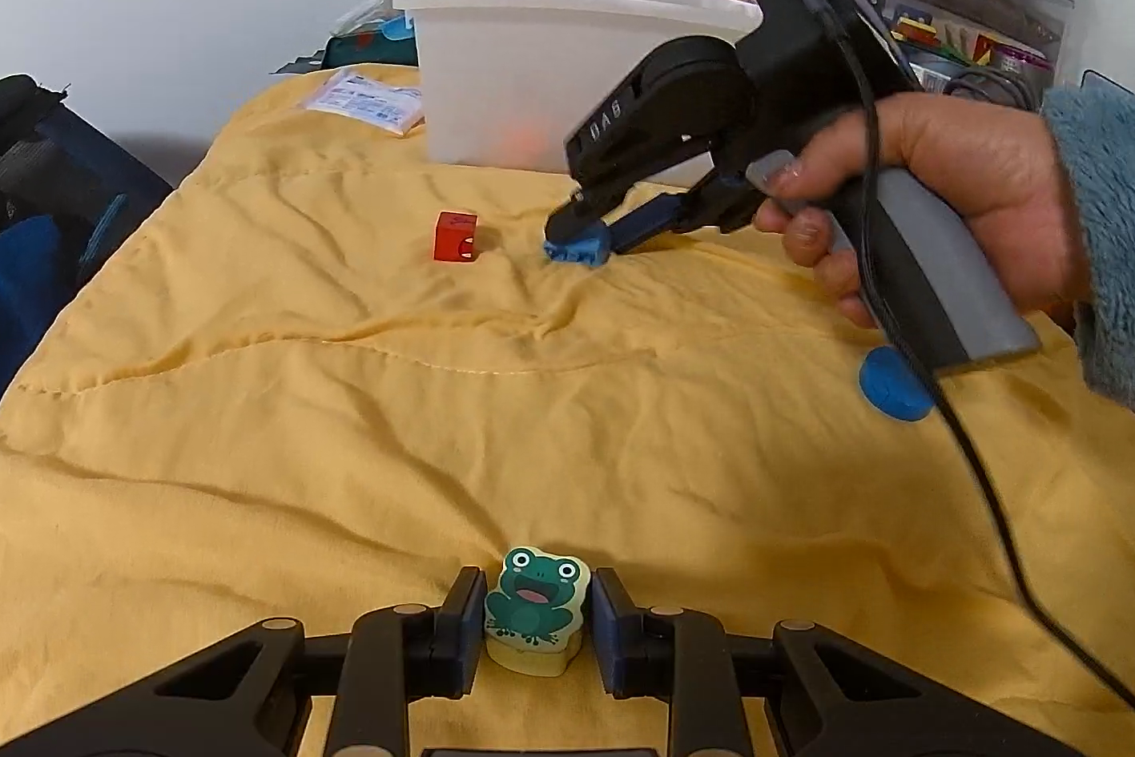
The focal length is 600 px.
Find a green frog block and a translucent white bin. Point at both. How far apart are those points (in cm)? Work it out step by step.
Green frog block: at (536, 610), depth: about 14.2 cm
Translucent white bin: at (538, 82), depth: about 34.7 cm
Gap across the image: about 28.6 cm
Depth gap = 34.7 - 14.2 = 20.5 cm
Straight-line distance = sqrt(gap across the image^2 + depth gap^2) = sqrt(28.6^2 + 20.5^2) = 35.2 cm
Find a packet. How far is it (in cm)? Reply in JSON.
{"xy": [370, 102], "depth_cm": 46.7}
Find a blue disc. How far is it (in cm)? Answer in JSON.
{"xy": [895, 386], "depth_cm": 22.8}
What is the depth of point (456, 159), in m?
0.403
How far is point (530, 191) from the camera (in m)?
0.364
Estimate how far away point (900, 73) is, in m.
0.148
